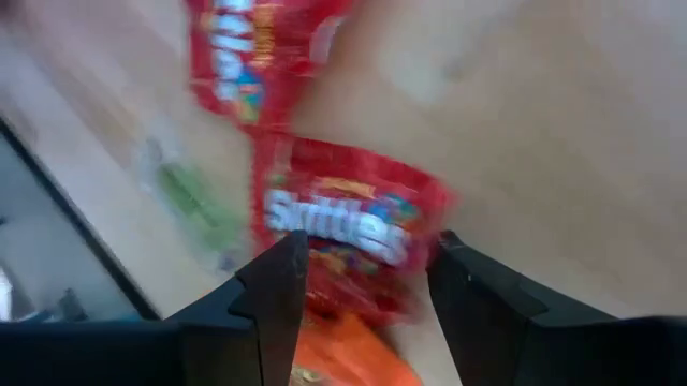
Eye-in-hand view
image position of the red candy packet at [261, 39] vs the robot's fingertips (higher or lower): higher
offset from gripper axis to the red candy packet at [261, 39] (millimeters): 33 to the left / 61 up
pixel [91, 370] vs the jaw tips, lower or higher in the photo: lower
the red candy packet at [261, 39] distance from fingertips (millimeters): 70
